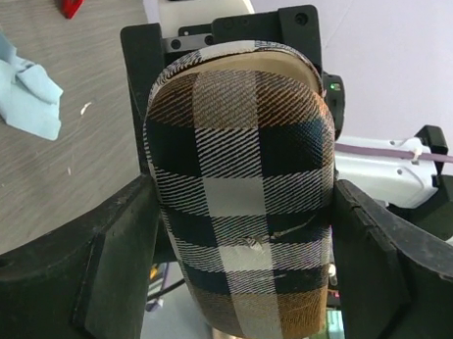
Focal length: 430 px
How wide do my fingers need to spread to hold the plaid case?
5.1 centimeters

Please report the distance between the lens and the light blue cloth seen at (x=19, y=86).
41.4 centimeters

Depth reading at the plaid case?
11.4 centimeters

